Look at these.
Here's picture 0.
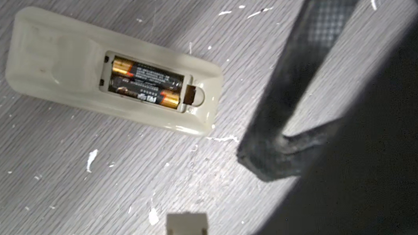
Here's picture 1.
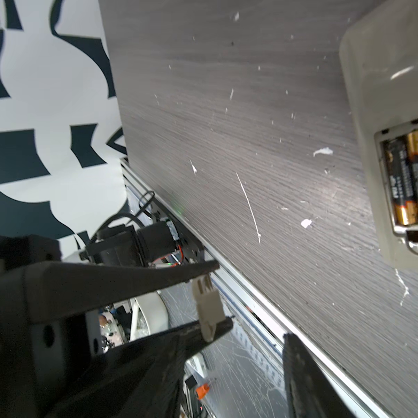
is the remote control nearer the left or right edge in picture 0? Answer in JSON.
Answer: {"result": "left"}
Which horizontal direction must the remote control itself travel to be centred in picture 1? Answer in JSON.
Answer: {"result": "left"}
